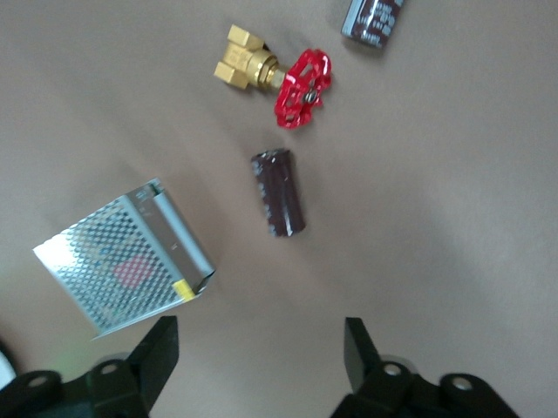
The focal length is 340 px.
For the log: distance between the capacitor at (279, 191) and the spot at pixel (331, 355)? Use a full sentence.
Taking depth into account, the capacitor at (279, 191) and the spot at pixel (331, 355) are 0.172 m apart.
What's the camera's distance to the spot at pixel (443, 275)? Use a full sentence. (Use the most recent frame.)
From the lens, the spot at pixel (443, 275) is about 0.272 m away.
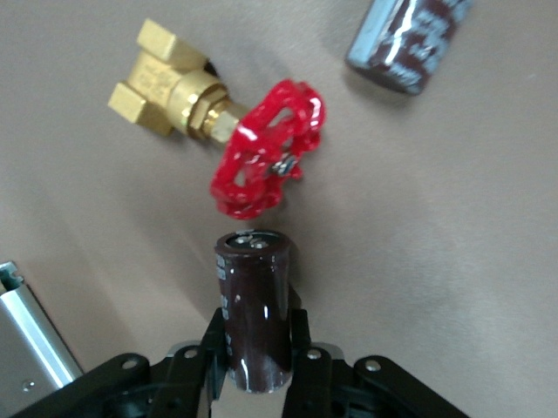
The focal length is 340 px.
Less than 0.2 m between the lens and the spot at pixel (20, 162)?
yes
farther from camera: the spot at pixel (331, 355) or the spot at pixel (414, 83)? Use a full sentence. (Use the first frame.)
Of the two, the spot at pixel (331, 355) and the spot at pixel (414, 83), the farther is the spot at pixel (331, 355).
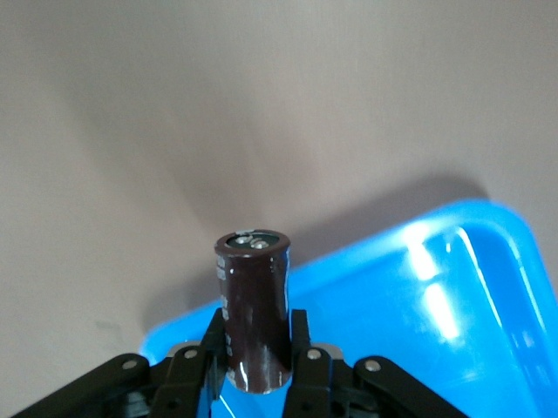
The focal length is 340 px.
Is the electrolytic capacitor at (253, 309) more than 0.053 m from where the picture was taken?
yes
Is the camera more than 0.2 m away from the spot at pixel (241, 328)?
no
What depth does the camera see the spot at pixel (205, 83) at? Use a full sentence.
Along the camera's viewing axis, the spot at pixel (205, 83) is 0.209 m out.
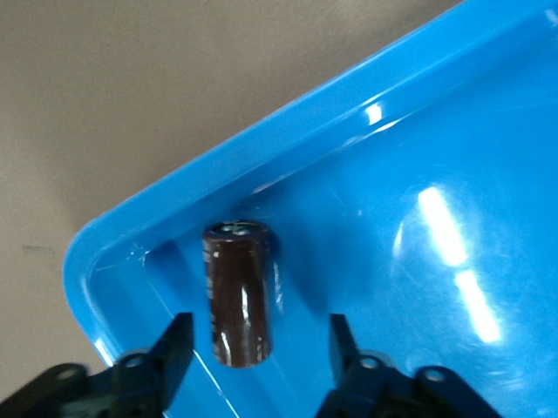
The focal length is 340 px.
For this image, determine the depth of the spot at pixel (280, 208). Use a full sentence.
Looking through the camera, the spot at pixel (280, 208) is about 0.155 m away.
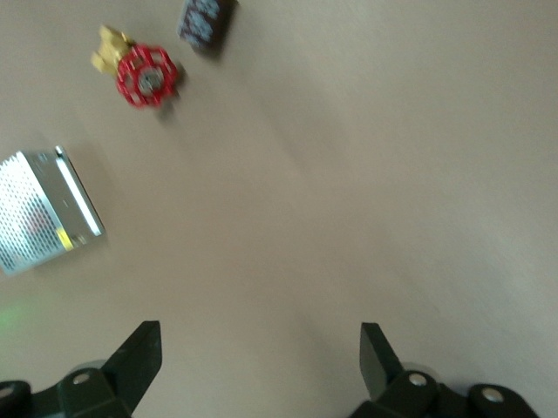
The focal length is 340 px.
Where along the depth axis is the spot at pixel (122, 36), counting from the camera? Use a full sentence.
The z-distance from the camera to the spot at pixel (122, 36) is 0.290 m.
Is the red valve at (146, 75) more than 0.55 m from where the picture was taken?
no
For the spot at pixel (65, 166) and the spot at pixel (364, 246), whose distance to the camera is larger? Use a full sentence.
Looking at the spot at pixel (65, 166) and the spot at pixel (364, 246), the one further back is the spot at pixel (65, 166).
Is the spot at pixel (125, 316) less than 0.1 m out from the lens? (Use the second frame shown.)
no
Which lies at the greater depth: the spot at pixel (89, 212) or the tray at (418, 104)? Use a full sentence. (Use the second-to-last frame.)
Of the spot at pixel (89, 212) and the tray at (418, 104), the one farther from the camera is the spot at pixel (89, 212).
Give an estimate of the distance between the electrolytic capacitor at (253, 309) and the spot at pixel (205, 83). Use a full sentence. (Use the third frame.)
The 3D distance between the electrolytic capacitor at (253, 309) and the spot at pixel (205, 83) comes to 0.148 m.
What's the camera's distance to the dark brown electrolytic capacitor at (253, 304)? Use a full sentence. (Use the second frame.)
The z-distance from the camera to the dark brown electrolytic capacitor at (253, 304) is 0.124 m.
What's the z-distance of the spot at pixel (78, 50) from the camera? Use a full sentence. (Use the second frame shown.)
The spot at pixel (78, 50) appears at a camera distance of 0.138 m.
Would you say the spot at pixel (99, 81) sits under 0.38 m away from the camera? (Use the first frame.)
yes
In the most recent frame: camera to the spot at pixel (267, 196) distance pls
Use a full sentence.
Along the camera's viewing axis, the spot at pixel (267, 196) is 0.301 m out.
